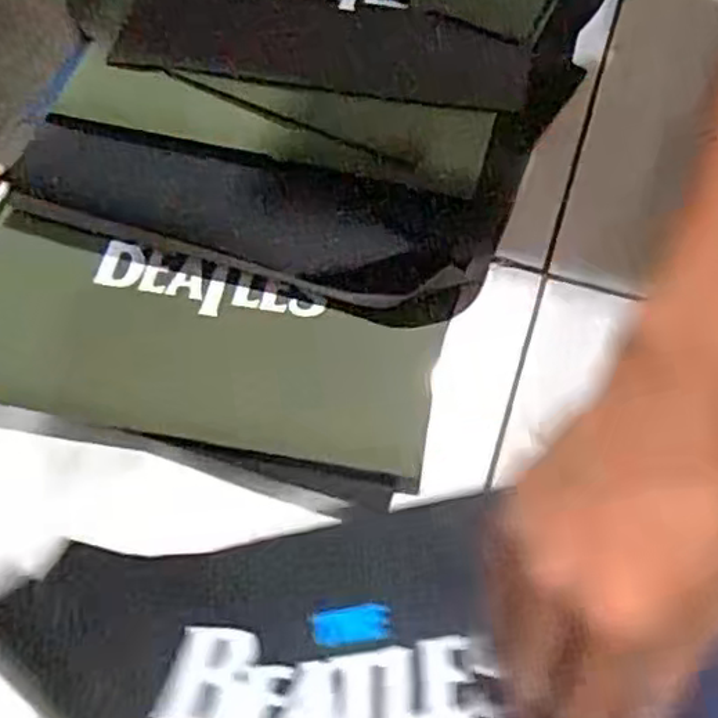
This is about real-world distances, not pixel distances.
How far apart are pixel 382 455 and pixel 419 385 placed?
54 mm

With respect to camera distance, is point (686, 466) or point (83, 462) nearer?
point (686, 466)

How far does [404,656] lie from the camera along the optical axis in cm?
37.9

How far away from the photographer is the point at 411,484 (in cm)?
49.6

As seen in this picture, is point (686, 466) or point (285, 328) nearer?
point (686, 466)

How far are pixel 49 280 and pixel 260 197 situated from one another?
0.500 ft

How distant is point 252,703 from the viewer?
38.4cm

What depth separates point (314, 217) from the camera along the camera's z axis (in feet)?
1.89

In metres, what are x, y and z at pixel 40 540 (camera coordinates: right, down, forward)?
(-0.180, 0.102, 0.505)

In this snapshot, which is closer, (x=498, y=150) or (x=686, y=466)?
(x=686, y=466)

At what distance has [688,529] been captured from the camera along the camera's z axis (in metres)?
0.25

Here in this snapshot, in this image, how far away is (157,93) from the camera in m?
0.64

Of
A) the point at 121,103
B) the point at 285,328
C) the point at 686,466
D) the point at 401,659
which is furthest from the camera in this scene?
the point at 121,103

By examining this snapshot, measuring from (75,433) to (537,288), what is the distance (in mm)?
306

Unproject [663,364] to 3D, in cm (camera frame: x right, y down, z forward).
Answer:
(10.3, 0.2, 27.6)

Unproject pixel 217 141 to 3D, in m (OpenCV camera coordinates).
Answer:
(-0.103, -0.160, 0.611)

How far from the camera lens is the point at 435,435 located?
509 millimetres

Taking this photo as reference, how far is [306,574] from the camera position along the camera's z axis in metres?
0.42

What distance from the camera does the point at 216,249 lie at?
568 millimetres

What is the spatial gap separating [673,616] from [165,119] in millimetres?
522

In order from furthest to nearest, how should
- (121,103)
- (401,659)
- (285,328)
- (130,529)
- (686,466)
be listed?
(121,103)
(285,328)
(130,529)
(401,659)
(686,466)

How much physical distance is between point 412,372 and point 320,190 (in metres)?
0.15

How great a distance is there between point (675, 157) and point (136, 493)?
1.542 feet
